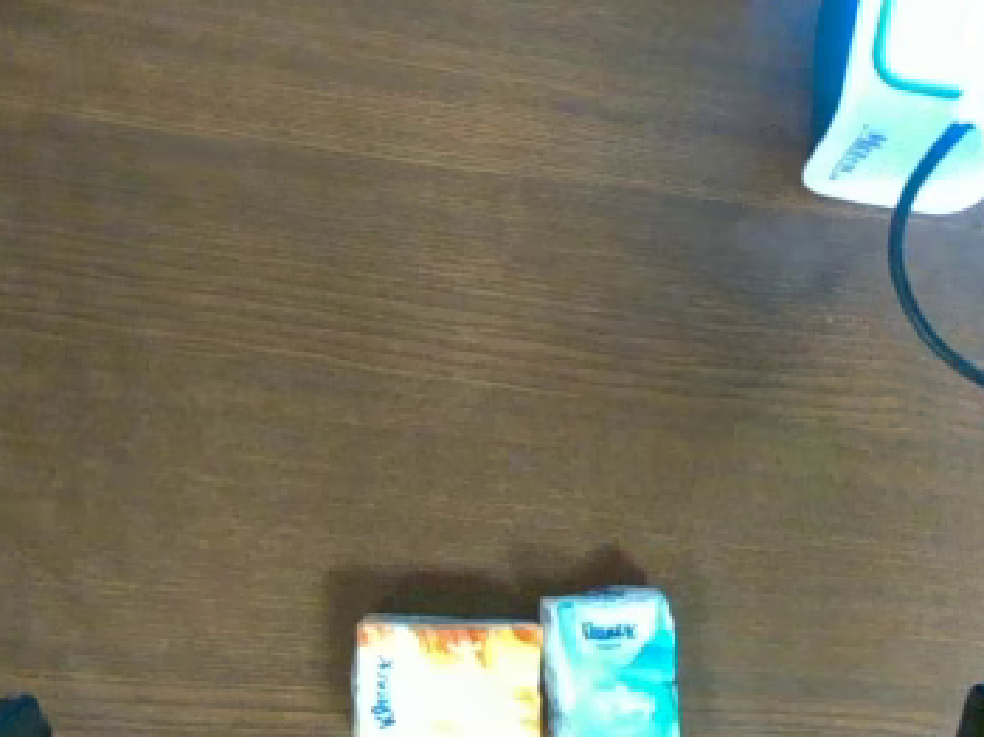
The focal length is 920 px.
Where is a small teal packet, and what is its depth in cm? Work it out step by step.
Location: (611, 631)
Edge pixels: (548, 689), (674, 681)
Span in the image = √((674 − 548)² + (689 − 681)²) = 126 px
Physical span ≈ 5.1 cm
Depth = focal length × physical span ÷ span in the image = 920 × 5.1 ÷ 126 = 37.2 cm
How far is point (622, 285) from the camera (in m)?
0.43
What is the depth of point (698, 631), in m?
0.41
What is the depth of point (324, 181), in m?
0.43
